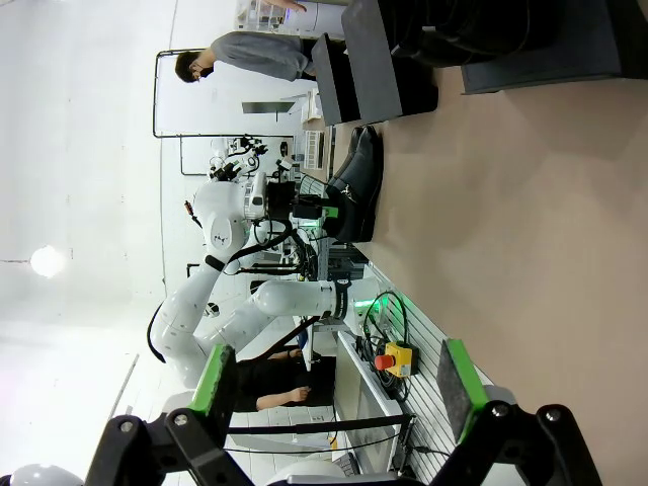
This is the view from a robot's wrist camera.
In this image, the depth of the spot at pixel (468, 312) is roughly 47 centimeters.
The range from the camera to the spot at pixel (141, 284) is 443 centimeters.
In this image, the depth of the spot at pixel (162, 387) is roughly 302 centimeters.
